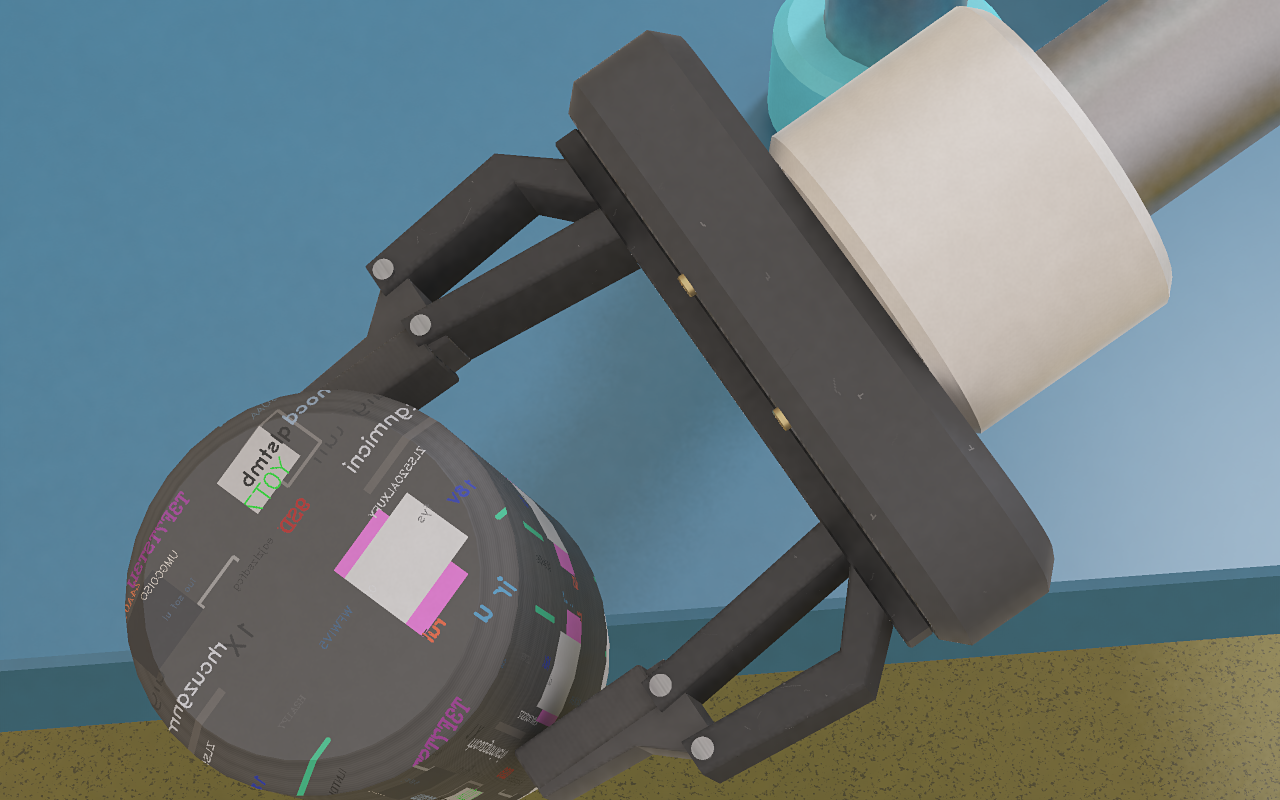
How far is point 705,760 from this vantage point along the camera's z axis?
19.43 inches

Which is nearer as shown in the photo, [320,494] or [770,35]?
[320,494]

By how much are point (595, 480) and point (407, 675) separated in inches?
8.50

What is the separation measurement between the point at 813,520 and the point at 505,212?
0.167 m

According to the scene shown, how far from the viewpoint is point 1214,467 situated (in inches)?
26.96

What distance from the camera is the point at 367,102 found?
0.780m

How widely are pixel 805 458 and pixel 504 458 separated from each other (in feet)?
0.602

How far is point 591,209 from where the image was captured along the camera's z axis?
1.746 ft

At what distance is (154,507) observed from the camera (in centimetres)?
48.5

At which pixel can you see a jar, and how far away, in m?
(358, 606), 0.469 m

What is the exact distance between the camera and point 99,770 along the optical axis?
149.2 centimetres

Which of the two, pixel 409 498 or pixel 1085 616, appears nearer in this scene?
pixel 409 498

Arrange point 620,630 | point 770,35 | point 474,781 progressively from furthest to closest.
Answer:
point 770,35
point 620,630
point 474,781

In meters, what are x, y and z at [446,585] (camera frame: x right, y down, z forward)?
(-0.036, 0.034, 0.467)

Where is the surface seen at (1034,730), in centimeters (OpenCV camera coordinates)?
(23.9, 20.0, 153.0)

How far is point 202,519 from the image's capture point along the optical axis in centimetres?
47.8

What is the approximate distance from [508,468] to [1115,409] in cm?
16.9

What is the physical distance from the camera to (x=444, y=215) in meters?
0.530
